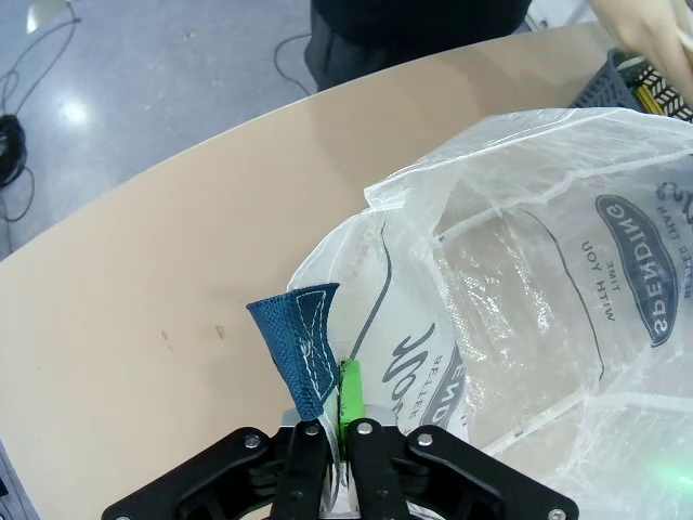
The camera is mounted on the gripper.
Judging by eye, point [139, 145] is 110.5 centimeters from the camera.
The real-world distance between point [25, 161] and point [128, 83] is approximately 52.7 centimeters.
Judging by eye, point [255, 238] is 37.1 centimeters from the camera.
The straight-line distance between point [139, 145] and point [381, 468] is 133.9 centimeters.
Relative to point [381, 468], point [90, 313] is further back by 27.1 centimeters.
The distance between the lens and point [232, 449] is 9.2 centimeters.
From the lens, point [25, 161] is about 108.0 centimeters away.
Along the camera's viewing axis, point [128, 83] is 111.9 centimeters out.
